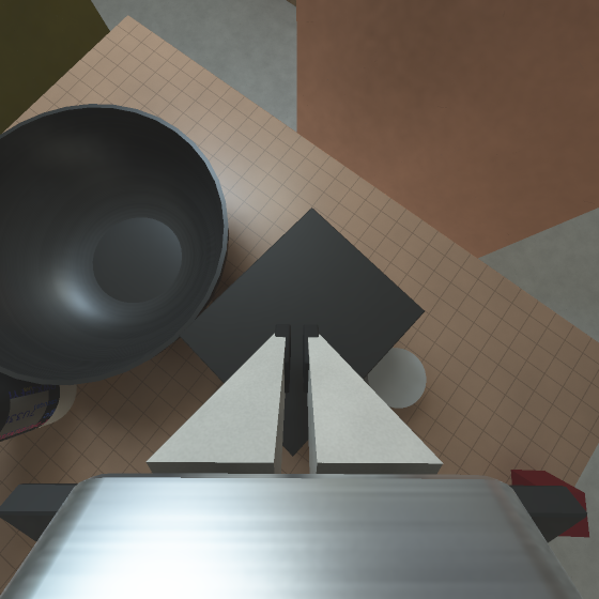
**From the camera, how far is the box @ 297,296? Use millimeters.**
137 mm

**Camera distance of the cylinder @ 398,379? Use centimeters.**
18.7 cm

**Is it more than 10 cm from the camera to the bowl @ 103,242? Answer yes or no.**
yes

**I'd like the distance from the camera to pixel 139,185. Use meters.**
0.222 m

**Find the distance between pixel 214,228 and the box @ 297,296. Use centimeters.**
11.3 cm

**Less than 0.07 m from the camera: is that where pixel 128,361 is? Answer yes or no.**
no

